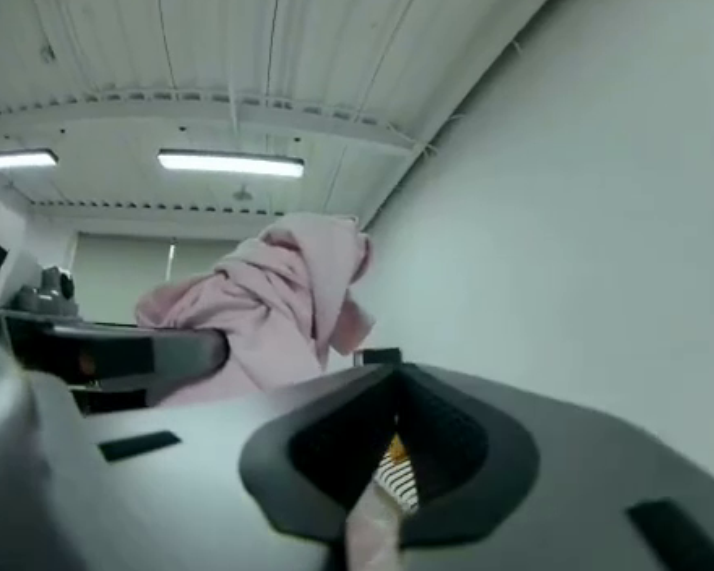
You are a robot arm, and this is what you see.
<question>I want to know how far the spot at pixel (172, 257) is from the camera. In feet, please. Answer in a sentence.</question>
<answer>From where the picture was taken, the spot at pixel (172, 257) is about 10.4 ft away.</answer>
<question>Could you estimate how far the spot at pixel (266, 163) is from the camera in feet? Answer in a sentence.</question>
<answer>In this image, the depth of the spot at pixel (266, 163) is roughly 5.7 ft.</answer>
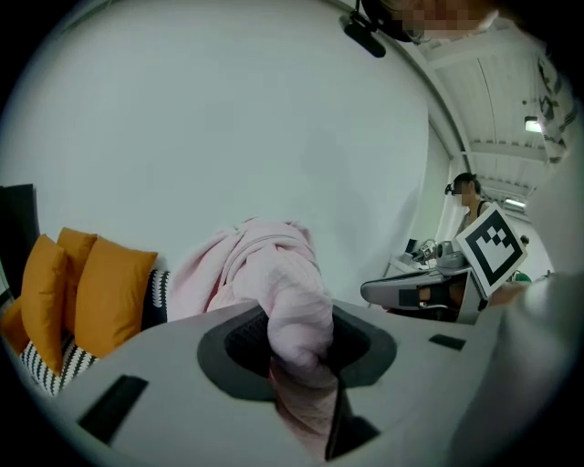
<question>I want to know how far the spot at pixel (334, 253) is from the camera. In feet, please. Answer in a sentence.</question>
<answer>From where the picture was taken, the spot at pixel (334, 253) is about 2.6 ft away.</answer>
<question>Could you estimate how far the spot at pixel (234, 213) is from the camera in feet? Answer in a sentence.</question>
<answer>In this image, the depth of the spot at pixel (234, 213) is roughly 1.8 ft.</answer>
